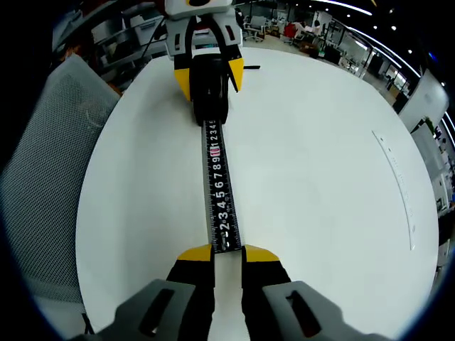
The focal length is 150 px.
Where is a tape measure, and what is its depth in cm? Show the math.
Pixel: (220, 205)
Endpoints: (207, 187), (230, 184)
Span in the image = √((230 - 207)² + (187 - 184)²) = 23 px
Actual span ≈ 2.2 cm
Depth = focal length × actual span / span in the image = 150 × 2.2 / 23 = 14.3 cm
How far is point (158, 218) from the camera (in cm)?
13.5
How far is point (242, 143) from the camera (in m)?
0.178
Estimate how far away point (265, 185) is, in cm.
15.4
